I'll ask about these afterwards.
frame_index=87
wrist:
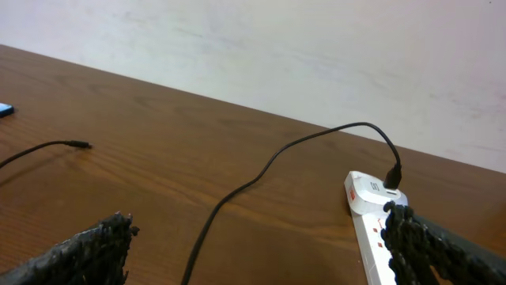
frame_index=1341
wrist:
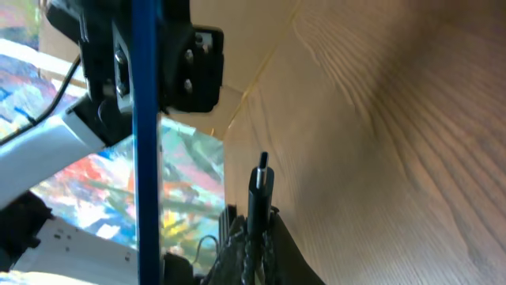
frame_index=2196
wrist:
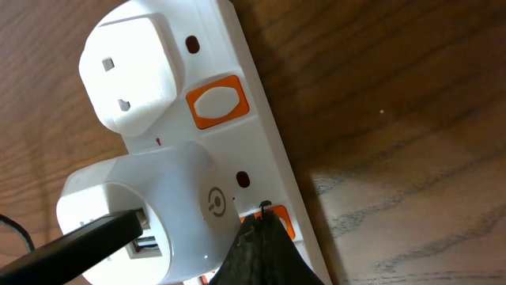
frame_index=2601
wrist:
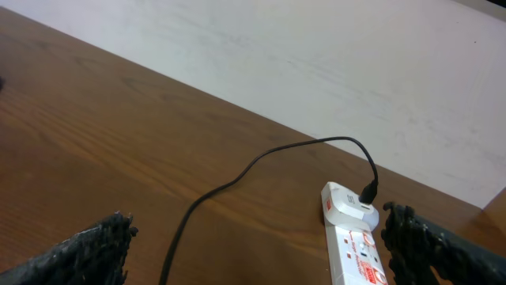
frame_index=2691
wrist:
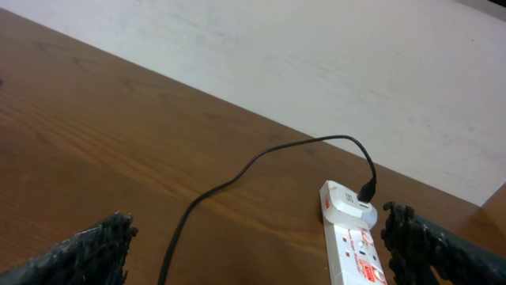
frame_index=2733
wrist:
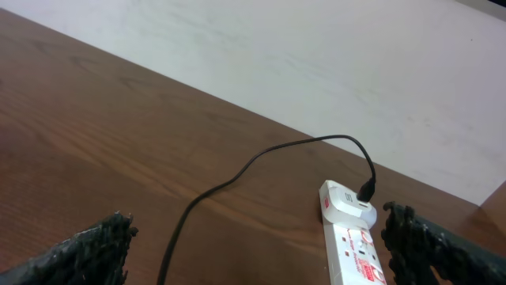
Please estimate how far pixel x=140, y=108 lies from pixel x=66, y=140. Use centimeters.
My estimate is 14.6 cm.
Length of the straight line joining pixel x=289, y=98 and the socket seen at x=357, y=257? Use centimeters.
Around 38.1 cm, point to point.
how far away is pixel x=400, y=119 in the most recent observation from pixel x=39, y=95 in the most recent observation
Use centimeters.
68.7 cm
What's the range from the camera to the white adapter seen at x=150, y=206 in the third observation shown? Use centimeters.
Estimated at 7.4 cm.
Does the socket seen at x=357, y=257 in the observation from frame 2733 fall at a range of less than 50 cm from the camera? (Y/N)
Y.
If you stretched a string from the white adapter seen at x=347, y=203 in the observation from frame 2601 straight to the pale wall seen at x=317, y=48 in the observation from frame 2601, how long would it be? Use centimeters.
The distance is about 34.4 cm.
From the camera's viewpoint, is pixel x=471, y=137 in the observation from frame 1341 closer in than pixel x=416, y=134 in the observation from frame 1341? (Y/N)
Y.
